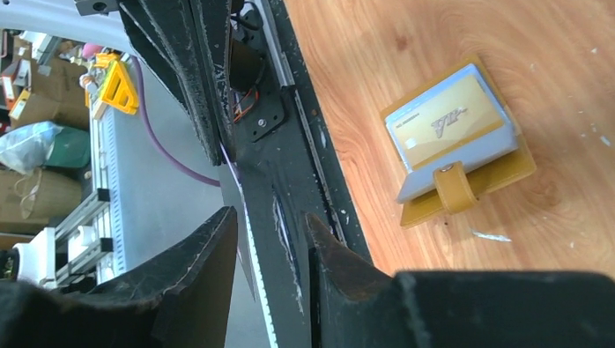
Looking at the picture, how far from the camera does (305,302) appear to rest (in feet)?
1.388

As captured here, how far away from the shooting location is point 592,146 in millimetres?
290

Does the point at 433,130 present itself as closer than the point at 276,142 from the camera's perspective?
Yes

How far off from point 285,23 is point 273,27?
0.023m

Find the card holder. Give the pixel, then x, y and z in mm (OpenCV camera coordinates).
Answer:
(499, 176), at (133, 2, 272)

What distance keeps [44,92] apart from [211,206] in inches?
111.35

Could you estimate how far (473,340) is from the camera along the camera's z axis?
0.031 meters

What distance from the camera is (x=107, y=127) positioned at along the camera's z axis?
32.81 inches

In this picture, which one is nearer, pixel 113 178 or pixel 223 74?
pixel 223 74

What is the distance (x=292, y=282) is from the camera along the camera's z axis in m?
0.439

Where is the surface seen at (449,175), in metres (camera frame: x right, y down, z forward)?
(0.100, 0.001, 0.274)

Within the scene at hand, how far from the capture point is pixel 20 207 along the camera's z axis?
9.565 ft

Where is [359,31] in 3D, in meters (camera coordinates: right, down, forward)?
(0.058, -0.163, 0.435)

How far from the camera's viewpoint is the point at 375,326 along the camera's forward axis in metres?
0.047

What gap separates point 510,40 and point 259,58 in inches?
11.96

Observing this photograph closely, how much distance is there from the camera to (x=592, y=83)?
295 millimetres

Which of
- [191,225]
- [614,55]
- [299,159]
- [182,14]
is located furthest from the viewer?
[191,225]

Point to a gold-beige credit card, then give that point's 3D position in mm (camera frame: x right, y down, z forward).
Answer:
[451, 121], at (127, -47, 344)

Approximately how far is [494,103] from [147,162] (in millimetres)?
591
